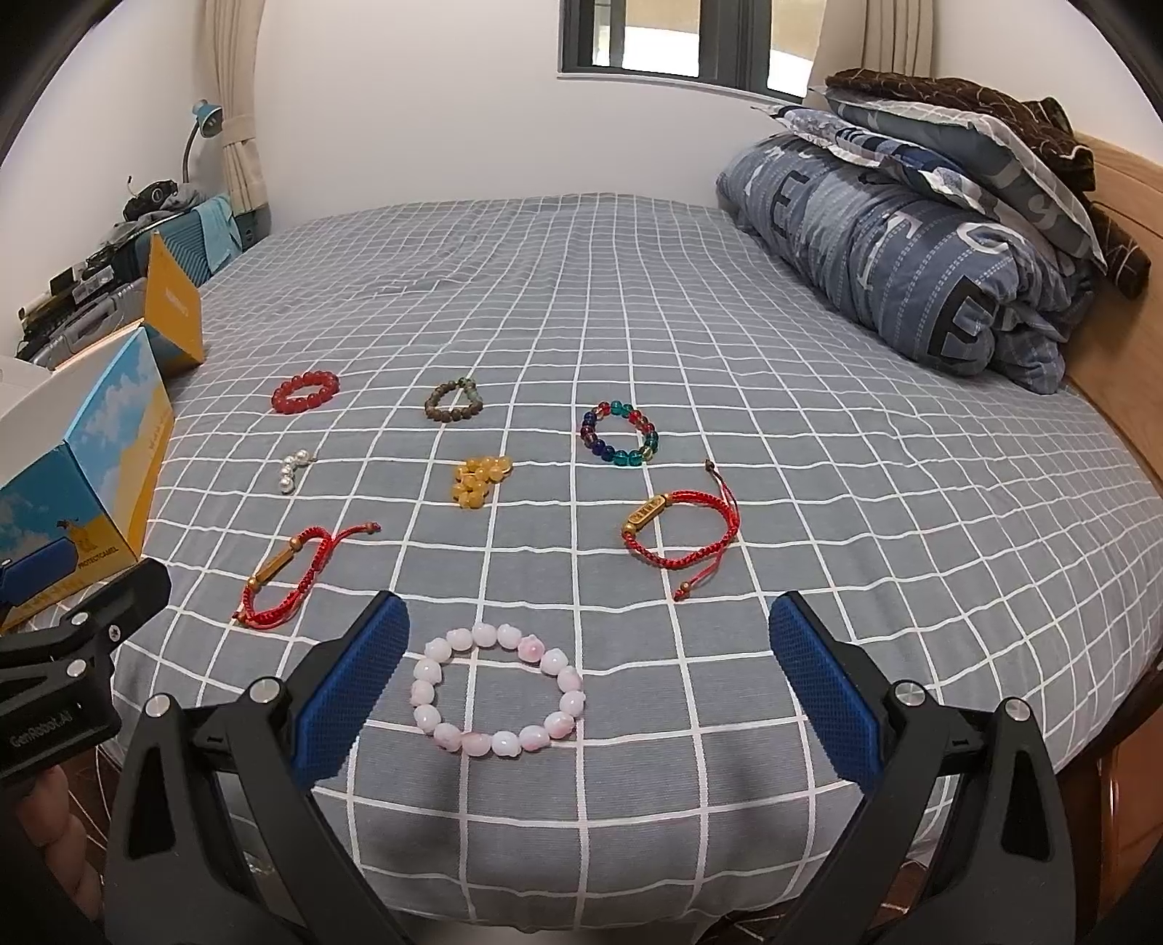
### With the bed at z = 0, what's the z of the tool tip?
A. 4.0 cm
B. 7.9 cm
B

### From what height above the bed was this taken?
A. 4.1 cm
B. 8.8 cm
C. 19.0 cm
C

